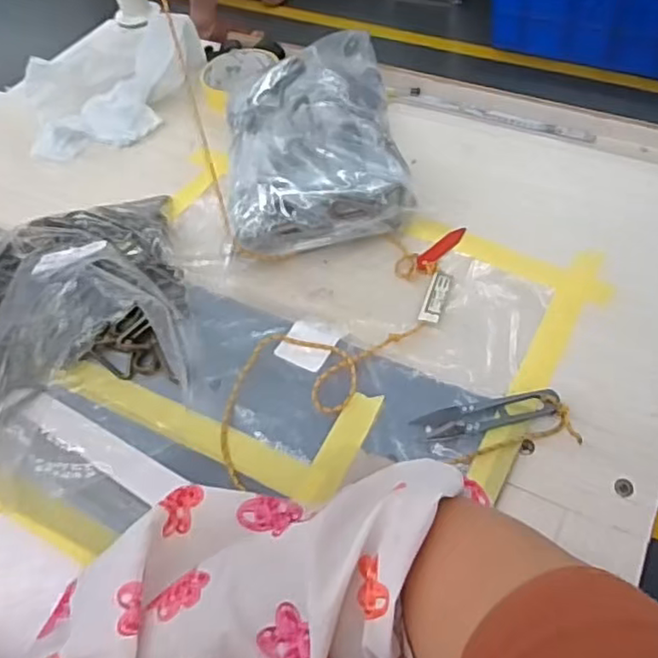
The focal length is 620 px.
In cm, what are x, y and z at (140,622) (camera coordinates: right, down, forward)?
(-8.1, 13.2, 30.9)

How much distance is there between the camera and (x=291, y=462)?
43.6cm

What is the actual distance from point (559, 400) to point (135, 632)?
27.9 centimetres

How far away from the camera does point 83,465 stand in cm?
46.6

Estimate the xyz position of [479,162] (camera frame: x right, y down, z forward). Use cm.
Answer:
(14.5, -15.8, 56.3)

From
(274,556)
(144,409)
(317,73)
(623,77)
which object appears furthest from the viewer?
(623,77)

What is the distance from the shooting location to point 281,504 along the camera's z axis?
0.379 m

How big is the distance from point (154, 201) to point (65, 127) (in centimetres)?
16.9

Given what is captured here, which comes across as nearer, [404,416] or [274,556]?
[274,556]

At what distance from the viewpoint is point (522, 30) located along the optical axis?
1.881 metres

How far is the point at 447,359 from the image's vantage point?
0.460 metres

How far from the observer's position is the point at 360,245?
0.548 metres

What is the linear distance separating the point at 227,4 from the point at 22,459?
2351 mm

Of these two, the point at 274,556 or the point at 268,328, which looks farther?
the point at 268,328

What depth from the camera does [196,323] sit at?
519mm

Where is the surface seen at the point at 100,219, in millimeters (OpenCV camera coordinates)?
(-192, -98, 584)

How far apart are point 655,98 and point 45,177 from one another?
1899 millimetres

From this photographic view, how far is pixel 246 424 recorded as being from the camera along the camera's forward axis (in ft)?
1.504

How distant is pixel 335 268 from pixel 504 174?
0.180m

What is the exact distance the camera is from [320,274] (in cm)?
54.1

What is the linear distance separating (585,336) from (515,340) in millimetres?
54

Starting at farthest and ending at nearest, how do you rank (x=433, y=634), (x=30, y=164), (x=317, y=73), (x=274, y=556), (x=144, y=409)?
(x=30, y=164), (x=317, y=73), (x=144, y=409), (x=274, y=556), (x=433, y=634)

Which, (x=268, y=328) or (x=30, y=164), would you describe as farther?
(x=30, y=164)
